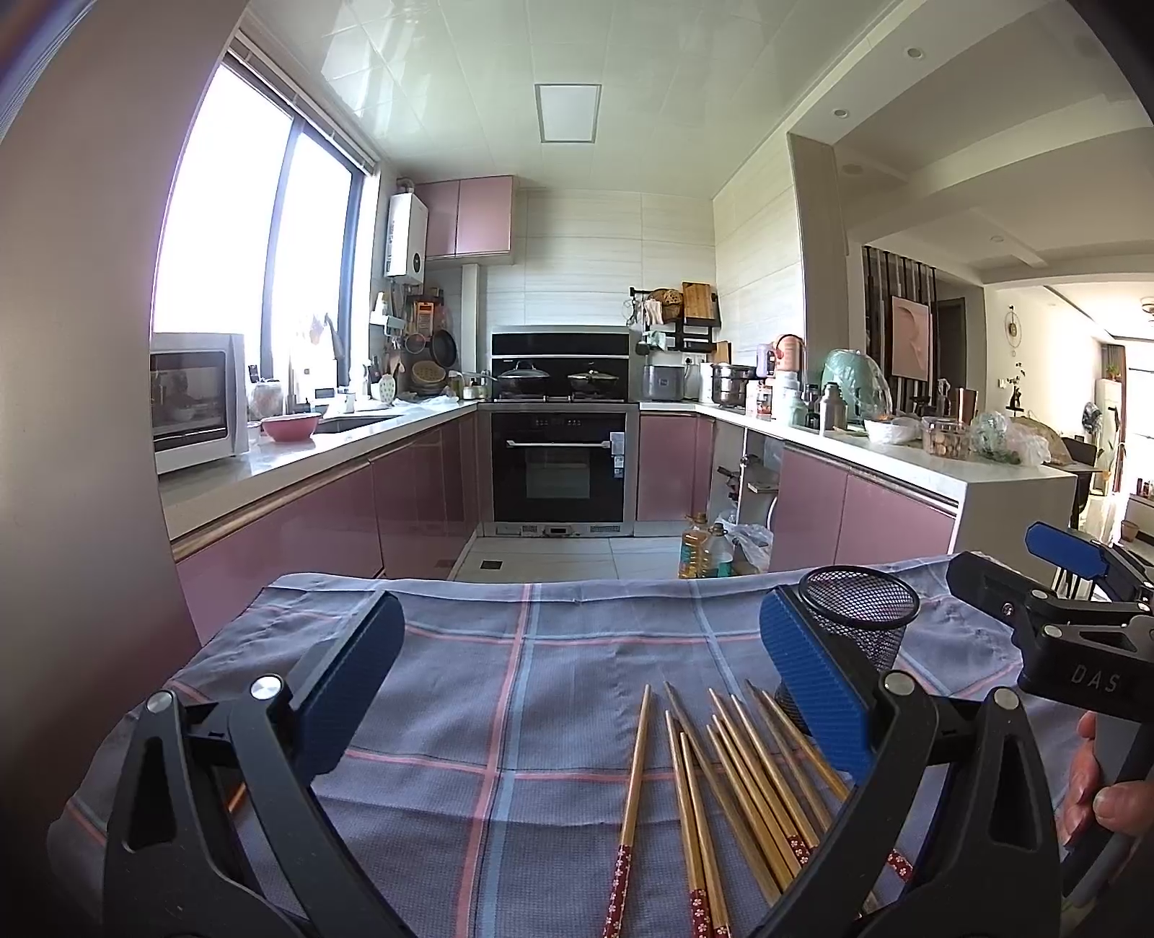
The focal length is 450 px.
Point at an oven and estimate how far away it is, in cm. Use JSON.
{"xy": [559, 467], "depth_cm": 249.0}
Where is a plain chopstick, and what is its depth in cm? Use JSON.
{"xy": [735, 822], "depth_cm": 16.7}
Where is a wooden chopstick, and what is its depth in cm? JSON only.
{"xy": [639, 763], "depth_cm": 21.9}
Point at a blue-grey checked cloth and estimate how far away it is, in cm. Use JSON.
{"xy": [474, 796], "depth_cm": 18.9}
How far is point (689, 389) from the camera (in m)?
2.75
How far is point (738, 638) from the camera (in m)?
0.35
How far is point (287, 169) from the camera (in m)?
1.24
